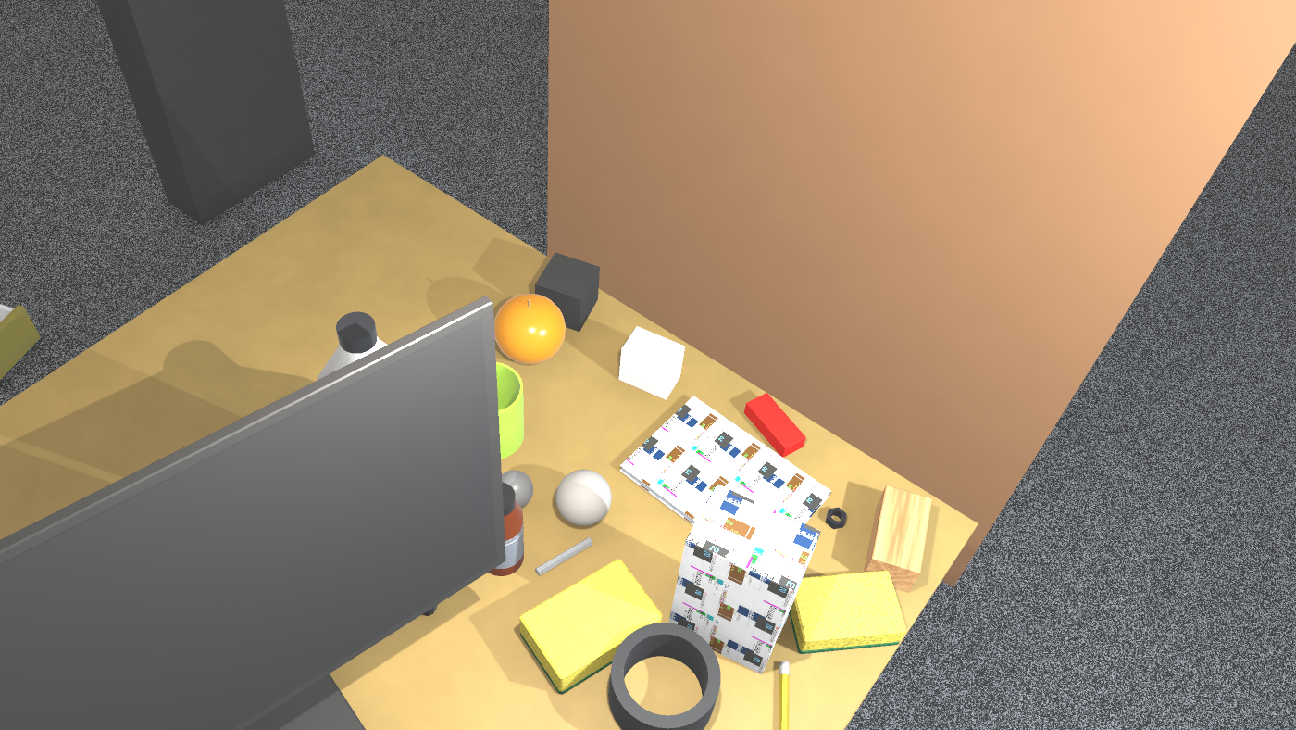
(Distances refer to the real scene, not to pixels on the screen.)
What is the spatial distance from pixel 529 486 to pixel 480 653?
17.3 centimetres

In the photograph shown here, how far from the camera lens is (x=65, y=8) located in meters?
2.677

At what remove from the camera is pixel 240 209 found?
89.81 inches

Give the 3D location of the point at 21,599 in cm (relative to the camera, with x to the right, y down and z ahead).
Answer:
(-33.7, 12.6, 58.0)

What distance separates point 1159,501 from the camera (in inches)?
78.26

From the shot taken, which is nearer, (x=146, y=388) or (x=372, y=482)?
(x=372, y=482)

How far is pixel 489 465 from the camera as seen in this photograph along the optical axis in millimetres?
812

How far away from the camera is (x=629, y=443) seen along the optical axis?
3.858ft

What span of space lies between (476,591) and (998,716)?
1027 millimetres

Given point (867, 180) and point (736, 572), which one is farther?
point (867, 180)

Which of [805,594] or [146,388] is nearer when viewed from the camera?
[805,594]

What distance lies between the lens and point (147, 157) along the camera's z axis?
2.362 metres

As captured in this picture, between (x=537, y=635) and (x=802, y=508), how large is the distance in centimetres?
31.4

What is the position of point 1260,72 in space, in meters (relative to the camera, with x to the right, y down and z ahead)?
(0.592, -0.282, 1.042)

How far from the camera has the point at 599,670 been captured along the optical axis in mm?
1005

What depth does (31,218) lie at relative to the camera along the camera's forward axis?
221.9 centimetres

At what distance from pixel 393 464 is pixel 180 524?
14.5 cm
